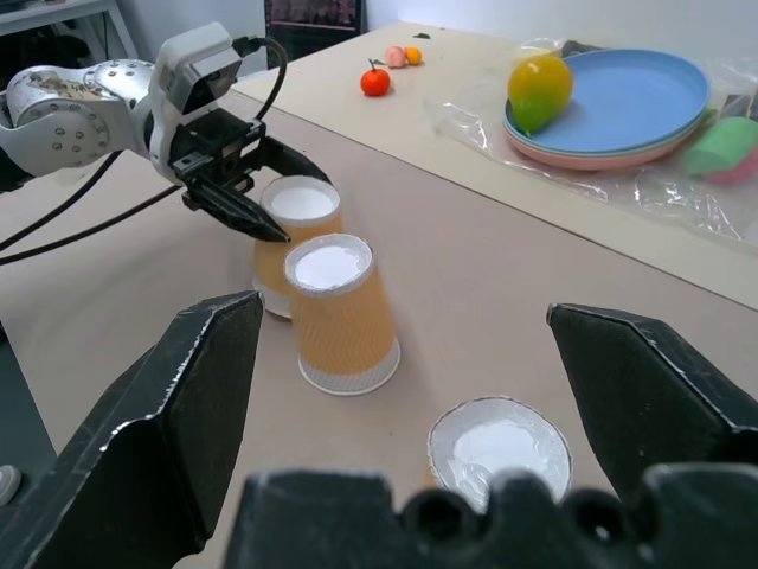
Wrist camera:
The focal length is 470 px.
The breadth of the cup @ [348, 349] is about 6.0 cm.
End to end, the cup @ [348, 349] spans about 10.3 cm.
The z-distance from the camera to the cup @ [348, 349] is 28.2 cm.
